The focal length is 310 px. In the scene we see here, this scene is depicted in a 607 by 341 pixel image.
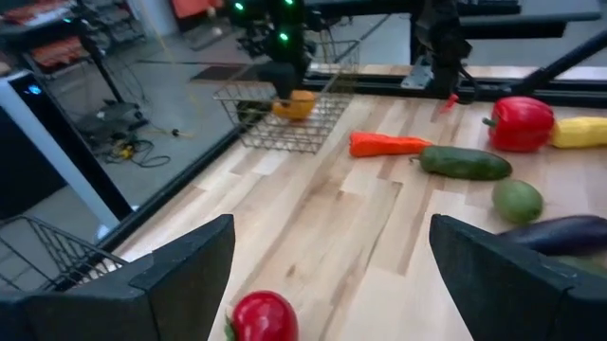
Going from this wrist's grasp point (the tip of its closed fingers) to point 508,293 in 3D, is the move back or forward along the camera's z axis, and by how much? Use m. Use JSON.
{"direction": "back", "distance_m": 0.039}

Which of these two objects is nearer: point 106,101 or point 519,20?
point 519,20

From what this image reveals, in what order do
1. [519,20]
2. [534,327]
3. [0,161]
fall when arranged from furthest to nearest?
1. [0,161]
2. [519,20]
3. [534,327]

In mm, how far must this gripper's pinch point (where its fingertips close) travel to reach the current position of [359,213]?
332

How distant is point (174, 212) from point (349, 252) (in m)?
0.300

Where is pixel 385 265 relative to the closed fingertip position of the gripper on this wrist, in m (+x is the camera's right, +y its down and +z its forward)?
(0.083, 0.090, 0.251)

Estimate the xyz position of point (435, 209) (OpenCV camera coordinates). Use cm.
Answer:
(17.5, 4.9, 41.3)

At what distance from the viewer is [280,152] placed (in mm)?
590

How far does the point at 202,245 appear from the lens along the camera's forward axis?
0.080m

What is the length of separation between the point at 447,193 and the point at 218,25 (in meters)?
5.859

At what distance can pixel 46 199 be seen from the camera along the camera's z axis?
7.192 ft

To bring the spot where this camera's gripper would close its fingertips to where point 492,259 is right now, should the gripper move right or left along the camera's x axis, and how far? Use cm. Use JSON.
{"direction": "right", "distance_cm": 3.6}

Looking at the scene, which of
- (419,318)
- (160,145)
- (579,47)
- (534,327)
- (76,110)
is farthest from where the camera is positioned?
(76,110)

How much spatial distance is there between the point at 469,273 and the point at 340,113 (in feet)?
1.973

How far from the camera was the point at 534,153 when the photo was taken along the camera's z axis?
461mm

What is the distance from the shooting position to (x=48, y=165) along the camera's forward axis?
7.216ft

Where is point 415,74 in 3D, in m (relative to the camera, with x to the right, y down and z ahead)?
(0.251, -0.227, 0.700)

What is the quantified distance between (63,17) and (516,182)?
310.2 cm

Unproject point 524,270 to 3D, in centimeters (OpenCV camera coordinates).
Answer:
(4.7, 2.1, 6.6)

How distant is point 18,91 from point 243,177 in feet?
4.320

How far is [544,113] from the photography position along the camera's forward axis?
433 millimetres

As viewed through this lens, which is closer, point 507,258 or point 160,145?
point 507,258

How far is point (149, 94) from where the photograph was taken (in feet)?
11.746

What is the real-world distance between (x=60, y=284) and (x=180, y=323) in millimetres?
466

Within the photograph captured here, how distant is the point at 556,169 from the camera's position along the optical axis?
1.409 feet

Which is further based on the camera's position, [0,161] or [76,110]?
[76,110]

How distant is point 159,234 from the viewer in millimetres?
473
